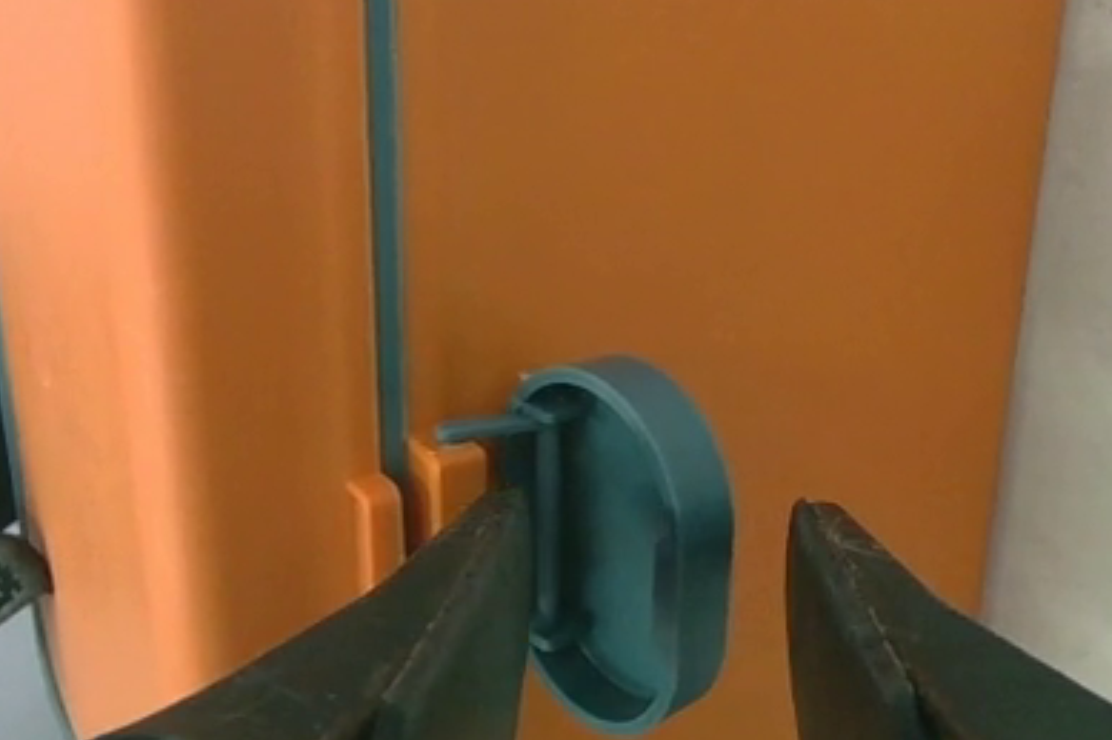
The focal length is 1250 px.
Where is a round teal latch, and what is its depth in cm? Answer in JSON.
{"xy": [610, 452], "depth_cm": 15.4}
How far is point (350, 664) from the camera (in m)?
0.090
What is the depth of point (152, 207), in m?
0.133
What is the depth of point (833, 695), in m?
0.107
